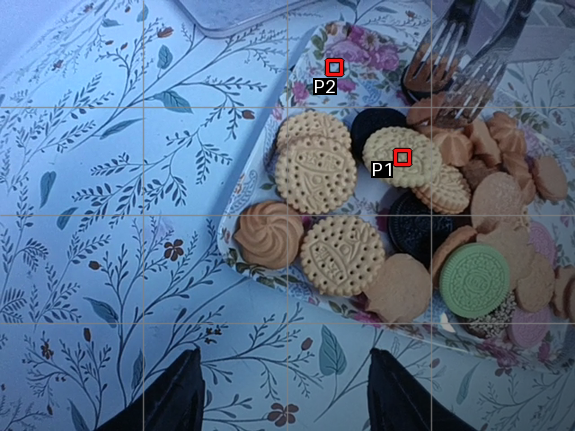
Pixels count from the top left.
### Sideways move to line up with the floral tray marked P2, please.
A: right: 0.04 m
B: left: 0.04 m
A

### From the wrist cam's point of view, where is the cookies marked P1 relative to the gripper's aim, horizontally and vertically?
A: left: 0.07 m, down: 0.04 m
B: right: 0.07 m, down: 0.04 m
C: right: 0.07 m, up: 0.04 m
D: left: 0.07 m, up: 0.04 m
C

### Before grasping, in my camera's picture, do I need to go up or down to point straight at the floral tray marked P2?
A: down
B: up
B

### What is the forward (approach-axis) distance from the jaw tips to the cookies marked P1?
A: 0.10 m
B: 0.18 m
A

